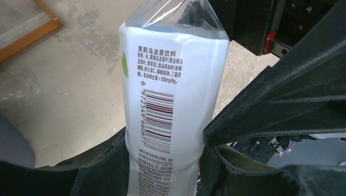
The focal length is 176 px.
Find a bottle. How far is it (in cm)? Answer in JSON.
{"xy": [175, 102], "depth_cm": 8.2}
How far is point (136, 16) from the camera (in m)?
0.081
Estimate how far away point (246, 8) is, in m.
0.136
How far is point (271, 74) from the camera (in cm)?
7.5
